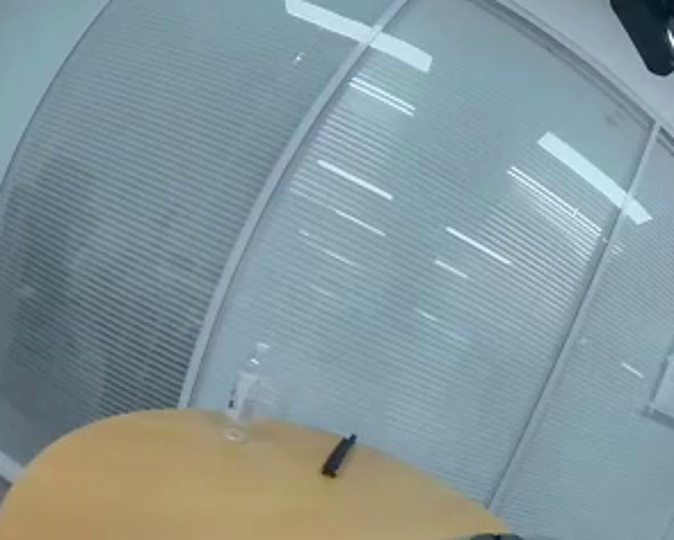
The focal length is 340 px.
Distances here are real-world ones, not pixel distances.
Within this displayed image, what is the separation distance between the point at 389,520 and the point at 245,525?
30.6cm

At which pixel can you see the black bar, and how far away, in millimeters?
[337, 456], 812 millimeters

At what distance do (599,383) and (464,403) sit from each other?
1.840 ft

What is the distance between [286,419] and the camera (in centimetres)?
106.7

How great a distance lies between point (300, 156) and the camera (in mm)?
1168

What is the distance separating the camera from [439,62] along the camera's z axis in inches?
46.49

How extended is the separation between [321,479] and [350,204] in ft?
2.580

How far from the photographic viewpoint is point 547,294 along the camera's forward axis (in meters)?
1.042

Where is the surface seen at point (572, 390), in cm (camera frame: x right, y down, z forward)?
(82.6, 41.5, 98.6)

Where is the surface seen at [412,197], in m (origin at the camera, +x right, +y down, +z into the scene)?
(0.228, -0.235, 1.122)

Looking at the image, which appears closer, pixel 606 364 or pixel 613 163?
pixel 606 364

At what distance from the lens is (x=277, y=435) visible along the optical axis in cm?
89.2

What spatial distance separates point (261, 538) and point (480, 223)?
40.99 inches

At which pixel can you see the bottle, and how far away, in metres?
[245, 390], 0.784 metres

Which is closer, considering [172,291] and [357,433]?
[357,433]

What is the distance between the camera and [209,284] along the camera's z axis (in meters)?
1.145

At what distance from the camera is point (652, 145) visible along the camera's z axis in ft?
3.464

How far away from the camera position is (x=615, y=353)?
38.73 inches

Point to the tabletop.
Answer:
(147, 509)
